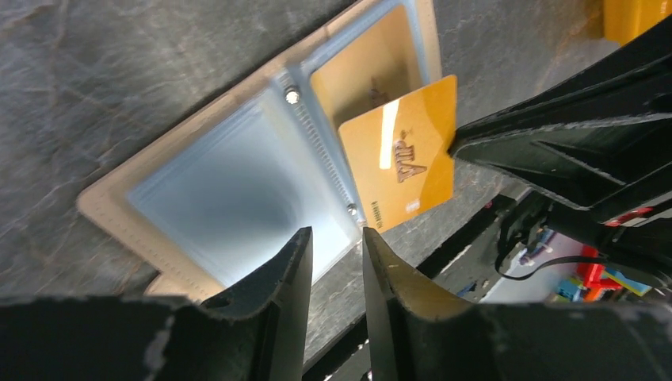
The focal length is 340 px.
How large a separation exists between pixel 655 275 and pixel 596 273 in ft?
1.59

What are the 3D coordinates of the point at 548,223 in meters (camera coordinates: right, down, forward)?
(0.234, 0.035, 0.386)

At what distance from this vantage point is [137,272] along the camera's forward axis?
4.88 inches

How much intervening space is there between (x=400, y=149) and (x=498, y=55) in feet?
0.39

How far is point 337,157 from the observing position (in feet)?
0.51

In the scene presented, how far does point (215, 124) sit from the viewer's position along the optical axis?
11.8 cm

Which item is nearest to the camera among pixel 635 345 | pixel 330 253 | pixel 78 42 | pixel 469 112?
pixel 635 345

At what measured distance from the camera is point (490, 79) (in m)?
0.23

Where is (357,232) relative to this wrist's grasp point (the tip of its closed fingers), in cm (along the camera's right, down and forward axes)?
(1.1, 0.5, 4.4)

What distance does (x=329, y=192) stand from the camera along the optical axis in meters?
0.16

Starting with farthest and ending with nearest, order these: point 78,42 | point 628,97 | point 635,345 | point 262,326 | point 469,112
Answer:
point 469,112 > point 628,97 > point 78,42 > point 262,326 > point 635,345

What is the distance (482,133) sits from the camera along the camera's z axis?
162 millimetres

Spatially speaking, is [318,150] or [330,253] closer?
[318,150]

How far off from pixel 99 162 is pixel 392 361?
0.328 ft

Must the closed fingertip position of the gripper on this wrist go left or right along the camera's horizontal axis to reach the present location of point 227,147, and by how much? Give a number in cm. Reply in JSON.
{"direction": "left", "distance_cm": 3.7}

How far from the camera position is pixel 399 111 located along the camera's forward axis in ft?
0.48

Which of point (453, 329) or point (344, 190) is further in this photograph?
point (344, 190)

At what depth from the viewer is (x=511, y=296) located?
48.1cm

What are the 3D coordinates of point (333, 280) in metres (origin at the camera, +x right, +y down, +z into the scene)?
(-0.005, 0.052, 0.203)

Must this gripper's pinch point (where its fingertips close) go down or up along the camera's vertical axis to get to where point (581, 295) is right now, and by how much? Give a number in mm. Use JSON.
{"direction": "down", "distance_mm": 225}

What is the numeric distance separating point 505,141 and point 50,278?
18.3 centimetres

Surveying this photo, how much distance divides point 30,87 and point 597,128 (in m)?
0.20

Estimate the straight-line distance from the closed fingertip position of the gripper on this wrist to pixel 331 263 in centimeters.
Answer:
4.5

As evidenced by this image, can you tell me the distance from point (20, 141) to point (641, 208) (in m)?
0.24

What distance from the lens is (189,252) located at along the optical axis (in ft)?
0.43

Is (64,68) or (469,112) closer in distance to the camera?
(64,68)

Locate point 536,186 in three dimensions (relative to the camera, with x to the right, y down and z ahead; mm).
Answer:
(101, -3, 176)
